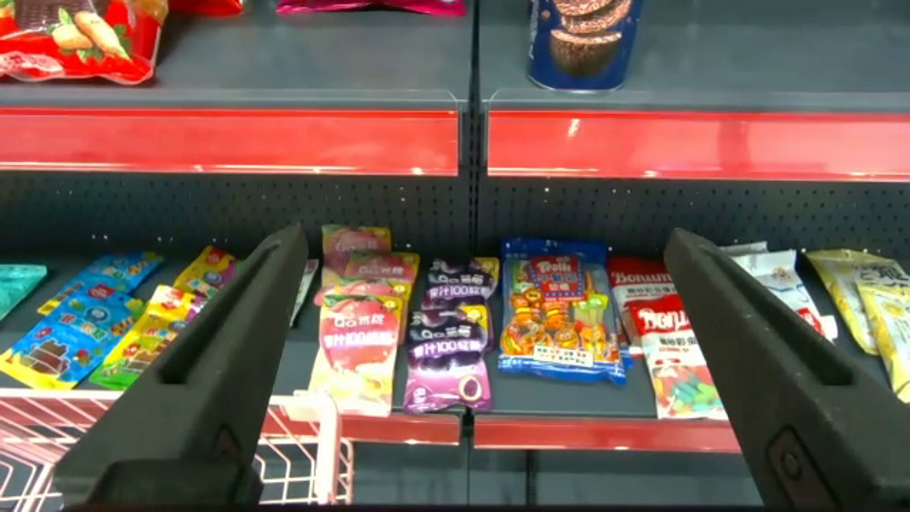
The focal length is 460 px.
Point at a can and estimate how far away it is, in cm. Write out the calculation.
Pixel: (583, 29)
Edge pixels: (531, 45), (632, 45)
Size in the image = 632 − 531 = 101 px
True size ≈ 6.0 cm
Distance from the camera = focal length × true size / size in the image = 460 × 6.0 / 101 = 27.3 cm
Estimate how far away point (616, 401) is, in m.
0.580
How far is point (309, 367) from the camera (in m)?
0.619
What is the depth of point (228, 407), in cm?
8.0
